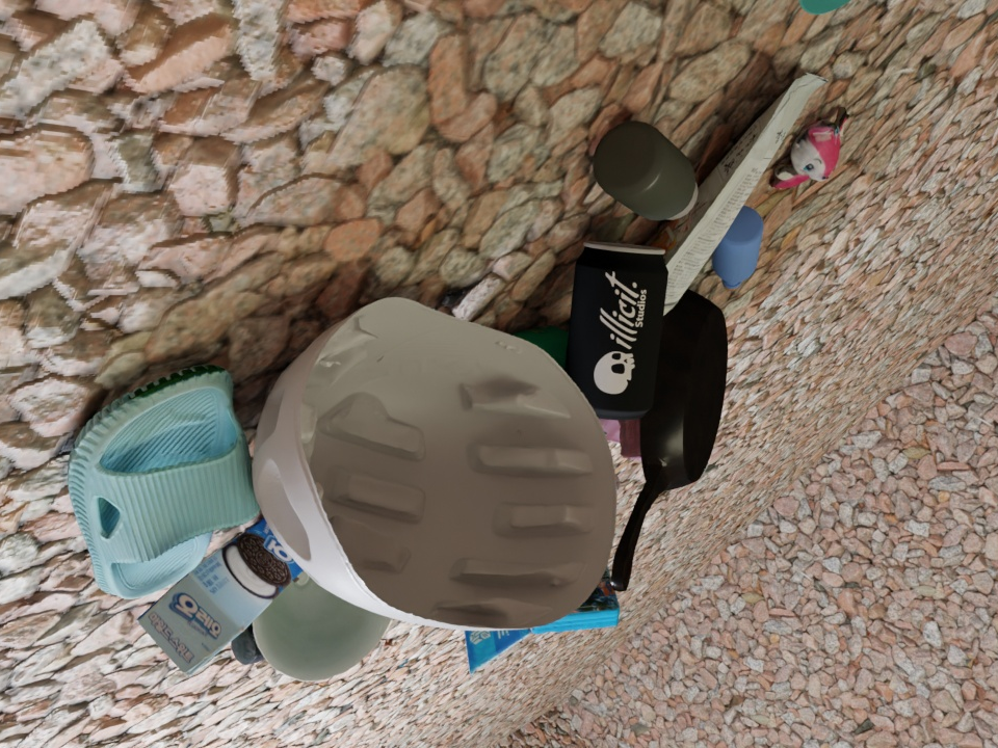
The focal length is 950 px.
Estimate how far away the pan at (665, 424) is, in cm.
102.1
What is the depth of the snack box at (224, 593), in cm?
74.4
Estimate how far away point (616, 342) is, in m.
0.787
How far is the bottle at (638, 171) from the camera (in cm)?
74.5
